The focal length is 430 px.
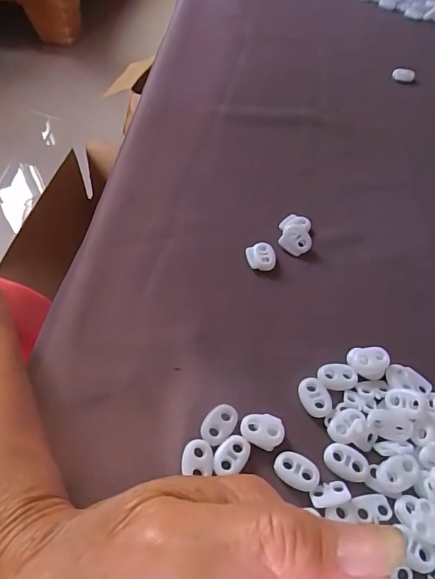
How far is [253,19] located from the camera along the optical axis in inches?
21.70

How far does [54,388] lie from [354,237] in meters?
0.228

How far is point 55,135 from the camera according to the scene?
1.997 metres

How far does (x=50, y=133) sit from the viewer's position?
2.029 meters

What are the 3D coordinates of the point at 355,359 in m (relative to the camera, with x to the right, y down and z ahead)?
(0.079, 0.040, 0.246)

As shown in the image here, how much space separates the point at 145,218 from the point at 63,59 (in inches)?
59.20

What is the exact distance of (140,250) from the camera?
0.304m

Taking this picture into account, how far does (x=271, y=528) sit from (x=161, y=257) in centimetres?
22.0

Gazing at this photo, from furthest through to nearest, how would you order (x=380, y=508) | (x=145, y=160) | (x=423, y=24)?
(x=423, y=24) > (x=145, y=160) > (x=380, y=508)

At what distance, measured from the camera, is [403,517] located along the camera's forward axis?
0.201 m

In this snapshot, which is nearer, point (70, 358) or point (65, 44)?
point (70, 358)

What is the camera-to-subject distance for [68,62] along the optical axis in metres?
1.529

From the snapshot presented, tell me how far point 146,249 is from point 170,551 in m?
0.227

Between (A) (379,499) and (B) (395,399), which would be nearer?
(A) (379,499)

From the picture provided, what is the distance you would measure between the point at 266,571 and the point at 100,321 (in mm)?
189

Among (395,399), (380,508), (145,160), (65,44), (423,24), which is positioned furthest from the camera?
(65,44)

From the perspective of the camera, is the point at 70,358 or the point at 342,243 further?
the point at 342,243

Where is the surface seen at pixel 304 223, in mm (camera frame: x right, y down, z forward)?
(64, -49, 313)

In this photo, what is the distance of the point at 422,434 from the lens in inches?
8.68

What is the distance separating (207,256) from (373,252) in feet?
0.389

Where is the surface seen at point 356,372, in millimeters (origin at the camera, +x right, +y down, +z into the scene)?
(79, 47, 244)

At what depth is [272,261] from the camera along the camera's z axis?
0.291 m

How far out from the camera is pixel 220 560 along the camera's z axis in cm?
10.0
